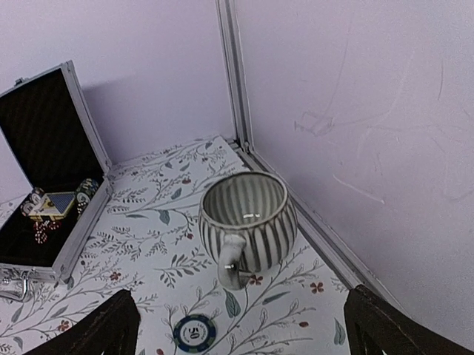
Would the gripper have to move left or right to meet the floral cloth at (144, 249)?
Left.
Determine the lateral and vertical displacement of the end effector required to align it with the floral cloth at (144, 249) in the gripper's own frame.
119 millimeters left, 122 millimeters down.
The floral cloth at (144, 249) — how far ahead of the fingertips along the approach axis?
165 millimeters.
